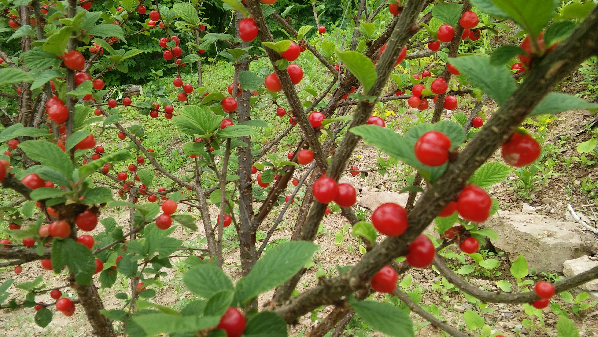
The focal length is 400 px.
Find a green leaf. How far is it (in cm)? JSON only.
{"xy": [274, 268], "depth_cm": 16.4}
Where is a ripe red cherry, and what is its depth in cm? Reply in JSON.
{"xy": [521, 150], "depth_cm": 13.9}
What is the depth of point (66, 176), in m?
0.205
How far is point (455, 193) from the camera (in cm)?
14.4
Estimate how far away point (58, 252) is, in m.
0.216
